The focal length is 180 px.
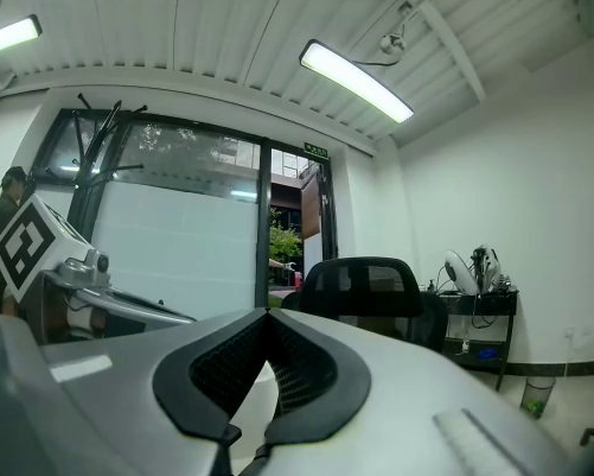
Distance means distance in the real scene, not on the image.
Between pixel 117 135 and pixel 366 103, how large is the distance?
2.78 m

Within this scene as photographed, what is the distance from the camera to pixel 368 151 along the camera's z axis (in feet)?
7.75

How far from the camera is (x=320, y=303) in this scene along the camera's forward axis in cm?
54.7

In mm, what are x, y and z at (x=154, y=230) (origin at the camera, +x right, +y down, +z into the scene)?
(-1263, -49, 1292)

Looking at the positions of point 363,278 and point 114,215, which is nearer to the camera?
point 363,278

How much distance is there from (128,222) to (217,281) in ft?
3.28

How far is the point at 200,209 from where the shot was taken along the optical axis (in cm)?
153.4

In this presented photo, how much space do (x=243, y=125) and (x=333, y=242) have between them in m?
1.75

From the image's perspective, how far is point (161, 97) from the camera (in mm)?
1153

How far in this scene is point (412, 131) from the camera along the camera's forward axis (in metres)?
2.03

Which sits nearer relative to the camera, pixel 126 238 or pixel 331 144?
pixel 126 238

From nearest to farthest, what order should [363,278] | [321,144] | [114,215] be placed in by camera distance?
[363,278]
[114,215]
[321,144]

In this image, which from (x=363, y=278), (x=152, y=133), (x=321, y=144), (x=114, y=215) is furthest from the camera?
(x=321, y=144)

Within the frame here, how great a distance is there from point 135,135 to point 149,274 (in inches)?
58.25

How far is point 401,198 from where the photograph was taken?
2110 mm

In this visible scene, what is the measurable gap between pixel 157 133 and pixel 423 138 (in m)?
3.20

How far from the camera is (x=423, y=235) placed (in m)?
1.94

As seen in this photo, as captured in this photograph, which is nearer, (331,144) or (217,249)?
(217,249)

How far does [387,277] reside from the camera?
498 mm

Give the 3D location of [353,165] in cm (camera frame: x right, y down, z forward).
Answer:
(75.8, -92.8, 220.1)

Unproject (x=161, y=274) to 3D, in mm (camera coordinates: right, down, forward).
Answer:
(-1165, 342, 1280)

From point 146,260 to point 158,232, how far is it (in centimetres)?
27.8

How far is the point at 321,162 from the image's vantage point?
7.538 feet
